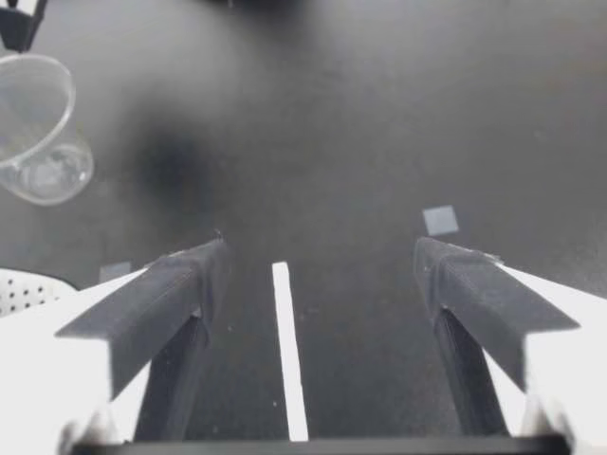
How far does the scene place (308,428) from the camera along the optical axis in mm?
327

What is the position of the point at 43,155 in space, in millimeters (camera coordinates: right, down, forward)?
(-168, -41, 365)

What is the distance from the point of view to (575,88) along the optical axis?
16.62 inches

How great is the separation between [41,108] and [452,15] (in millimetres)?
315

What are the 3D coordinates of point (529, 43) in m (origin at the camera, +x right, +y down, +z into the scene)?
(0.153, -0.134, 0.446)

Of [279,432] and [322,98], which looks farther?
[322,98]

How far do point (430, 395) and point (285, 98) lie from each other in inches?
9.21

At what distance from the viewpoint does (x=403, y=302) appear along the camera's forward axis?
35.7cm

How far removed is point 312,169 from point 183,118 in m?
0.11

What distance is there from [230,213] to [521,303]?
33.0 cm

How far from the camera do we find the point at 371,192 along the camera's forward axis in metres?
0.40

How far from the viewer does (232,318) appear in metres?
0.36

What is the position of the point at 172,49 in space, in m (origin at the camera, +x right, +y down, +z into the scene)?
(-0.119, -0.138, 0.478)

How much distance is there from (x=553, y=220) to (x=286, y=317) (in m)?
0.17

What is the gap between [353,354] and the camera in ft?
1.13

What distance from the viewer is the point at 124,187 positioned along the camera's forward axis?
16.43 inches

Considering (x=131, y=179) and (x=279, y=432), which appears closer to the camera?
(x=279, y=432)

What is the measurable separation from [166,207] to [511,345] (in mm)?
357

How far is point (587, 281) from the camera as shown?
13.88 inches

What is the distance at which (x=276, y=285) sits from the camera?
0.37 metres
